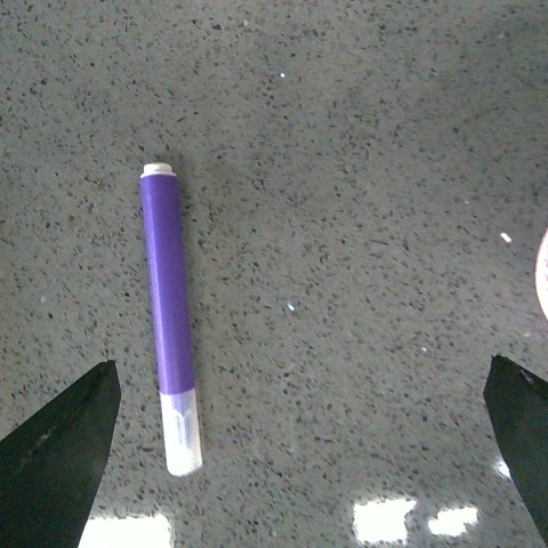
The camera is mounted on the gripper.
I'd like the real length of the purple pen at pixel <160, 191>, please. A rough figure will do. Tell me briefly.

My estimate is 13cm.

Does the purple pen at pixel <160, 191> fit in 3cm of space side to side? True or false?

true

